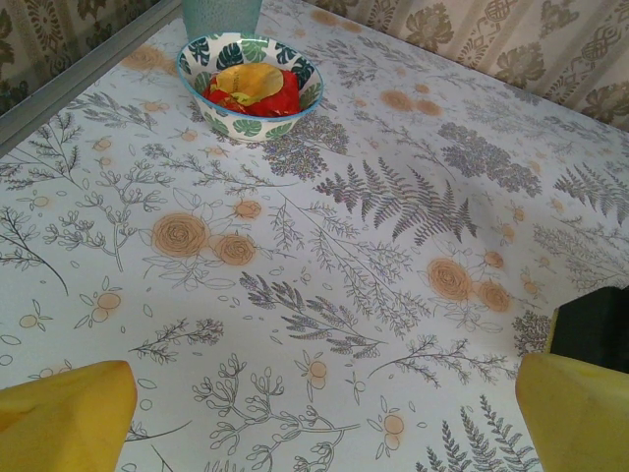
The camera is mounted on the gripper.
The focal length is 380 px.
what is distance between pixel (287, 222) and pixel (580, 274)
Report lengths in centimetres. 28.4
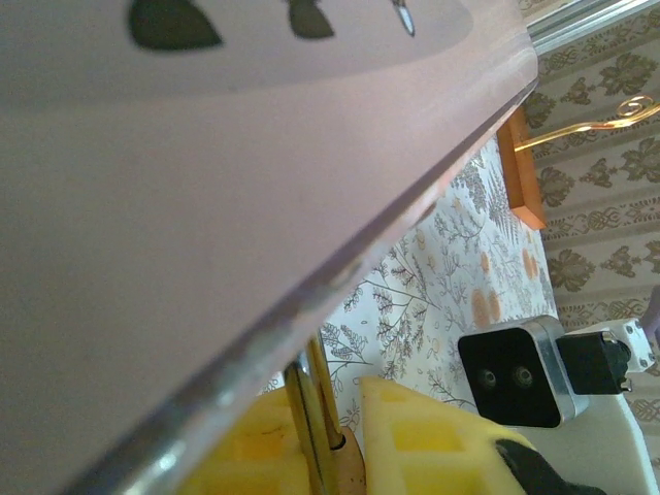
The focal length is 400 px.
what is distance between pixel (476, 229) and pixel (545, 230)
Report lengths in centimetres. 37.7
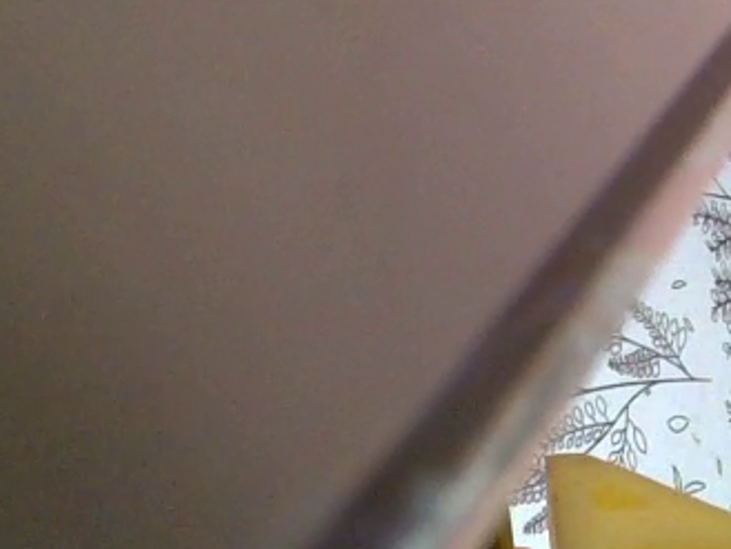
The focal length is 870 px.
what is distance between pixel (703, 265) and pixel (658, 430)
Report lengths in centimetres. 3.9
